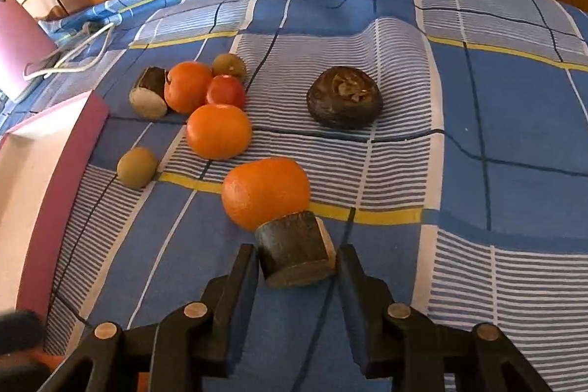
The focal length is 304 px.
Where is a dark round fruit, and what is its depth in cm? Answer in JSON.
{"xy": [345, 97], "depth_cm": 16.2}
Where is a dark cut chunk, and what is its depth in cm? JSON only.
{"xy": [295, 252], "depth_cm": 11.1}
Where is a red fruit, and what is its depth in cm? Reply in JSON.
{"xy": [227, 89], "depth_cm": 18.7}
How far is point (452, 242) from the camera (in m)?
0.115
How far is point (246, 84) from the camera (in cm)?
21.7
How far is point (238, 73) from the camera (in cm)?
20.9
